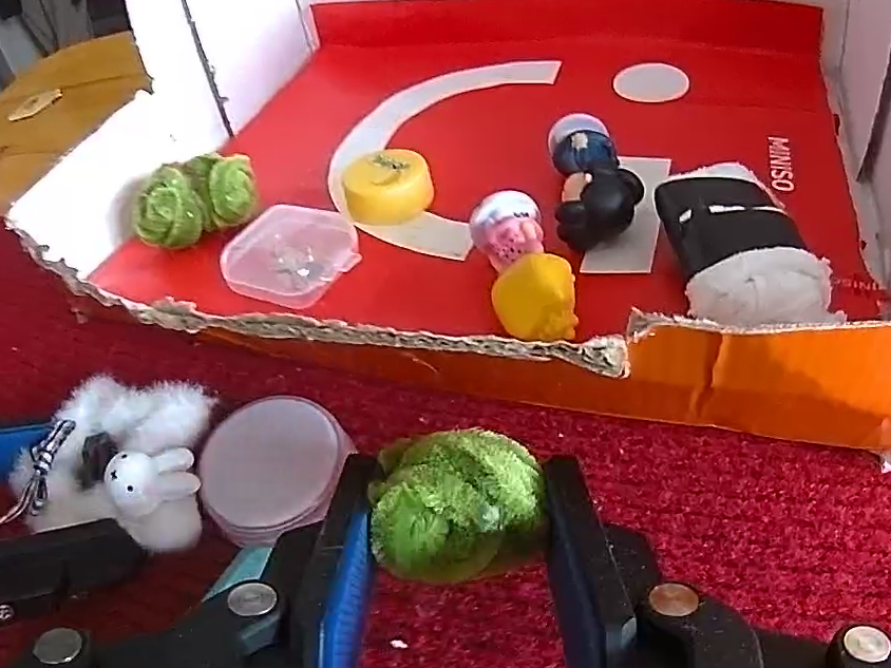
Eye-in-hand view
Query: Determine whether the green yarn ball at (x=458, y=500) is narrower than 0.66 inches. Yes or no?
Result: No
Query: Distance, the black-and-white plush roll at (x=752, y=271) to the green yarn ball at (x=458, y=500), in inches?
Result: Around 3.3 inches, point to point.
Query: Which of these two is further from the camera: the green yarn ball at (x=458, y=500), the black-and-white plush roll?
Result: That would be the black-and-white plush roll.
